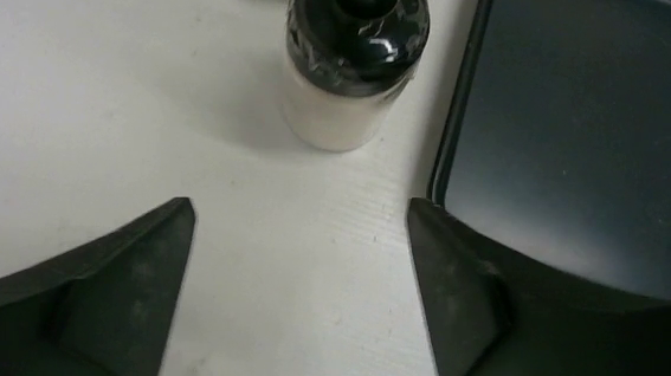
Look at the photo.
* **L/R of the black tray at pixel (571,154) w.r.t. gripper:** right
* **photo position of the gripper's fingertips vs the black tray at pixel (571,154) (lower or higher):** lower
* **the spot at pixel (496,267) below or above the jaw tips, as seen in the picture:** below
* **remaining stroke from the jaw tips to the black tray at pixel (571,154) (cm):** 10.5
